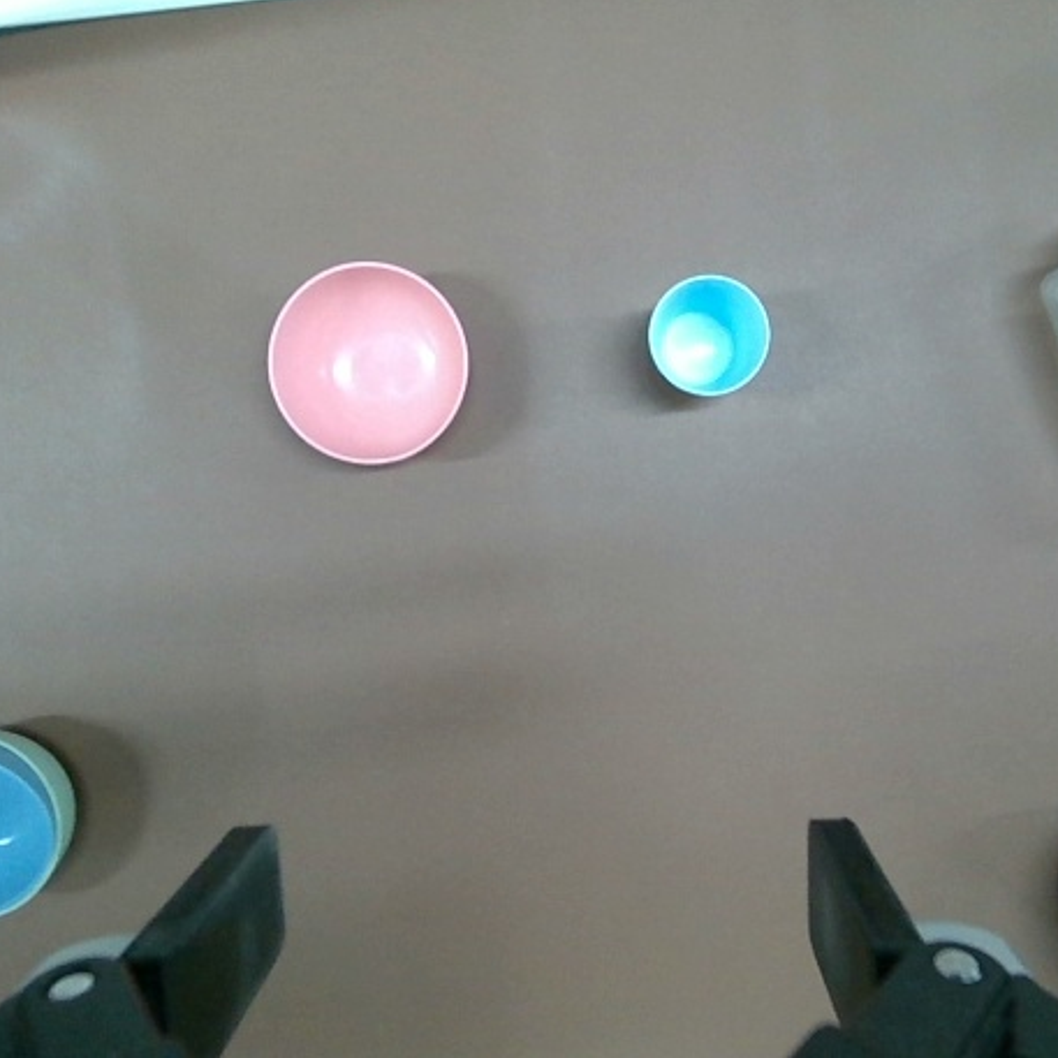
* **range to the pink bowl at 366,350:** 0.640 meters
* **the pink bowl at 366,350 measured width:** 0.134 meters
